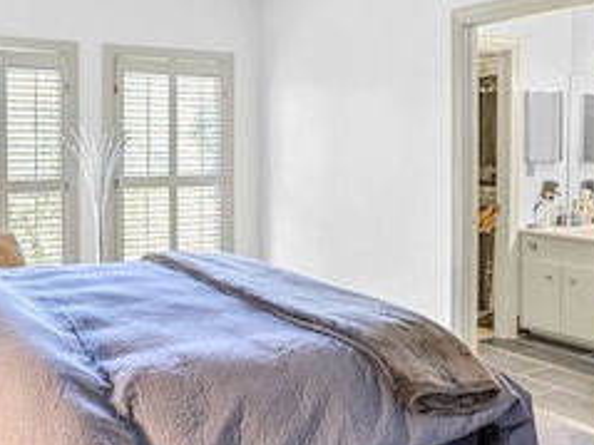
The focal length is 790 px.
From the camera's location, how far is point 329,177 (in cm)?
541

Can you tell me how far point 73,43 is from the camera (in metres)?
5.31

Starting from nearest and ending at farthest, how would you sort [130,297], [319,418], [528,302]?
[319,418] → [130,297] → [528,302]

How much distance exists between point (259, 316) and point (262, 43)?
12.7 feet

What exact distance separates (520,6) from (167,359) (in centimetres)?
268

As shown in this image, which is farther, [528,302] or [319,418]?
[528,302]

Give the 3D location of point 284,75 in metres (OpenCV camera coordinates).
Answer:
(-0.09, -1.10, 5.81)

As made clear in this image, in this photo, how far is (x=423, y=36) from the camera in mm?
4496

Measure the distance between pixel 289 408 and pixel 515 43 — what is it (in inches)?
149

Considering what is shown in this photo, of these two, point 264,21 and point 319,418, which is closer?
point 319,418

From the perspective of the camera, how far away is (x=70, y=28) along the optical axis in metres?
5.31

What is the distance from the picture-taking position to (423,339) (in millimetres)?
2389

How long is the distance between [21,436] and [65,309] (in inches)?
43.5

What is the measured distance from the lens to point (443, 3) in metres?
4.33

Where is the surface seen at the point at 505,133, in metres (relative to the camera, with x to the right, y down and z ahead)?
(1.40, -0.61, 5.21)

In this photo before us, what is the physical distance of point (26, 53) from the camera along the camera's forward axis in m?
5.16

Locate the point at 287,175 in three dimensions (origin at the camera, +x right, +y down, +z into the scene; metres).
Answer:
(-0.07, -0.36, 5.84)

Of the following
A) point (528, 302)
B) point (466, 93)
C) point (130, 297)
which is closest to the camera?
point (130, 297)

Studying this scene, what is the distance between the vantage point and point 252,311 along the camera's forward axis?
8.81 ft

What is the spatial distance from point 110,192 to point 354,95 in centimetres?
184

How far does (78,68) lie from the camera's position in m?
5.34

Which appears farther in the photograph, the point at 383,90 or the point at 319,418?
the point at 383,90

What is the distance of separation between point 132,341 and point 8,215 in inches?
127
